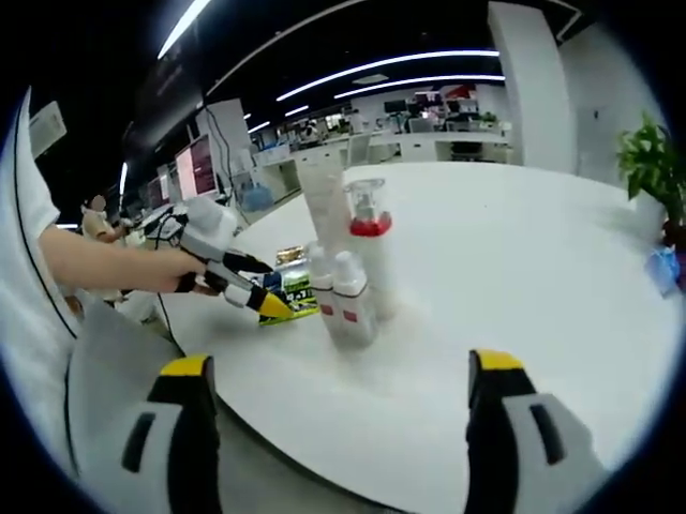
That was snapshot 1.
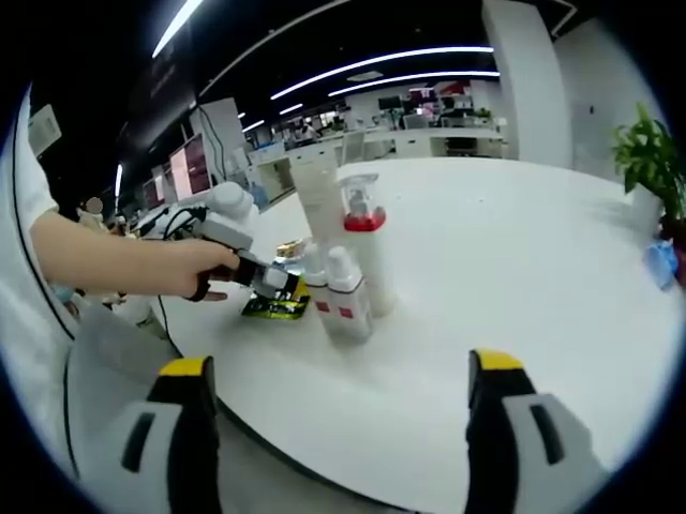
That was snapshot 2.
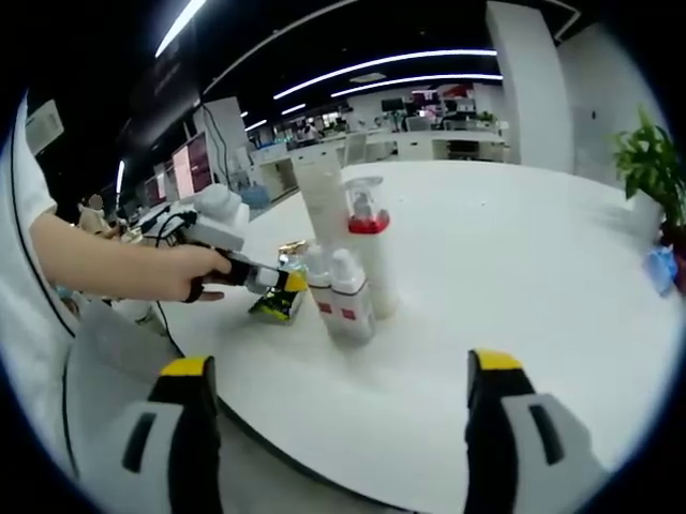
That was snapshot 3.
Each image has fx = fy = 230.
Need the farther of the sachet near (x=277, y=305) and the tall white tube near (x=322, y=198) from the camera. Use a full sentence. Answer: Between the tall white tube near (x=322, y=198) and the sachet near (x=277, y=305), the one that lies farther from the camera is the sachet.
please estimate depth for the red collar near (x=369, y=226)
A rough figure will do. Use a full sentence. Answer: Along the camera's viewing axis, the red collar near (x=369, y=226) is 21 centimetres out.
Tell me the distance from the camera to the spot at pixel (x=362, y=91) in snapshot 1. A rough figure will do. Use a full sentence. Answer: From the lens, the spot at pixel (x=362, y=91) in snapshot 1 is about 441 centimetres away.
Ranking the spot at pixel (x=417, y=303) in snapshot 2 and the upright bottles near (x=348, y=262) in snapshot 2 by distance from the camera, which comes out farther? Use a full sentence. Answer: Of the spot at pixel (x=417, y=303) in snapshot 2 and the upright bottles near (x=348, y=262) in snapshot 2, the one with the larger depth is the spot at pixel (x=417, y=303) in snapshot 2.
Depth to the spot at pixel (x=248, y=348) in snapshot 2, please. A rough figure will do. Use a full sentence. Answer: Relative to the camera, the spot at pixel (x=248, y=348) in snapshot 2 sits at a depth of 27 centimetres.
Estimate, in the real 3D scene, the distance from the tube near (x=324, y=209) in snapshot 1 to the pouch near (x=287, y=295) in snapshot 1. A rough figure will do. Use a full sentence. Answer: The real-world distance between the tube near (x=324, y=209) in snapshot 1 and the pouch near (x=287, y=295) in snapshot 1 is approximately 18 centimetres.
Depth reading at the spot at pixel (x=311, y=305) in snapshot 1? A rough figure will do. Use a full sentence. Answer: The distance from the camera to the spot at pixel (x=311, y=305) in snapshot 1 is 32 centimetres.
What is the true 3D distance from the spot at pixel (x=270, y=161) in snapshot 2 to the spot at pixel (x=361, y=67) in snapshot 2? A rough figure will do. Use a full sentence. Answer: The spot at pixel (x=270, y=161) in snapshot 2 and the spot at pixel (x=361, y=67) in snapshot 2 are 334 centimetres apart.
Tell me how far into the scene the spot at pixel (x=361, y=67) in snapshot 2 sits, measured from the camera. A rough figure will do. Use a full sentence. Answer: The spot at pixel (x=361, y=67) in snapshot 2 is at a depth of 384 centimetres.
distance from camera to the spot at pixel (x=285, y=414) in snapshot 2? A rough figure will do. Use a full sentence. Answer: Seen from the camera, the spot at pixel (x=285, y=414) in snapshot 2 lies at a depth of 18 centimetres.
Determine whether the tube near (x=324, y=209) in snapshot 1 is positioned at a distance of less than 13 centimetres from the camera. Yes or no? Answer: no
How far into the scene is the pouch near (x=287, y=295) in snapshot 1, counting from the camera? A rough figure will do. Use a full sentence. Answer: The pouch near (x=287, y=295) in snapshot 1 has a depth from the camera of 36 centimetres.
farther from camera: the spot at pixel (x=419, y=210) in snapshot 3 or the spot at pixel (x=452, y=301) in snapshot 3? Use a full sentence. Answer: Of the spot at pixel (x=419, y=210) in snapshot 3 and the spot at pixel (x=452, y=301) in snapshot 3, the one with the larger depth is the spot at pixel (x=419, y=210) in snapshot 3.
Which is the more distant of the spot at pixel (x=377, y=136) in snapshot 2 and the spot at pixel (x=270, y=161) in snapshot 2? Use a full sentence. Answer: Of the spot at pixel (x=377, y=136) in snapshot 2 and the spot at pixel (x=270, y=161) in snapshot 2, the one with the larger depth is the spot at pixel (x=270, y=161) in snapshot 2.
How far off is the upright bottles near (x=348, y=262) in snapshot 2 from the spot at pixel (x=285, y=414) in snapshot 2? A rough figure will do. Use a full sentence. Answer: The segment joining the spot at pixel (x=285, y=414) in snapshot 2 and the upright bottles near (x=348, y=262) in snapshot 2 has a length of 17 centimetres.
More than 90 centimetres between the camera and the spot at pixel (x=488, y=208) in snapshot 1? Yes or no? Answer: no
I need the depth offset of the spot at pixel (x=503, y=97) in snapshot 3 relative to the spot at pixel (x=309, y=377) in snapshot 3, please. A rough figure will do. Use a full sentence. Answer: Behind the spot at pixel (x=309, y=377) in snapshot 3, at a greater camera distance, sits the spot at pixel (x=503, y=97) in snapshot 3, by 287 centimetres.
